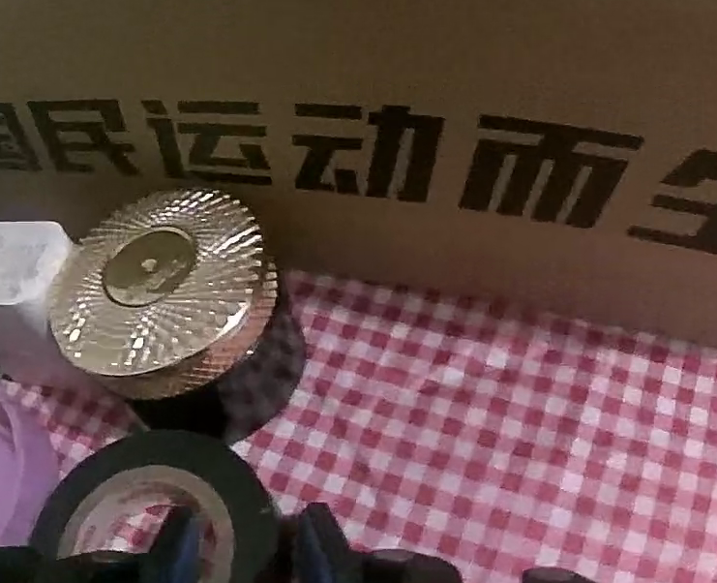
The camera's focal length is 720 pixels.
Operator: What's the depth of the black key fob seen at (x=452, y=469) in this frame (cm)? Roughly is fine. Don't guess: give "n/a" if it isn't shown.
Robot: n/a
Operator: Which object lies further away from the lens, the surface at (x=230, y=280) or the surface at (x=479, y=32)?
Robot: the surface at (x=230, y=280)
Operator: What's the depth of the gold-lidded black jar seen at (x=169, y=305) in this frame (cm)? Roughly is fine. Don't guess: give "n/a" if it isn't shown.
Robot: 16 centimetres
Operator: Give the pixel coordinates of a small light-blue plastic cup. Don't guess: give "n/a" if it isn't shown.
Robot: n/a
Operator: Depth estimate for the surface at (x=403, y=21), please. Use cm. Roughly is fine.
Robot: 13 centimetres
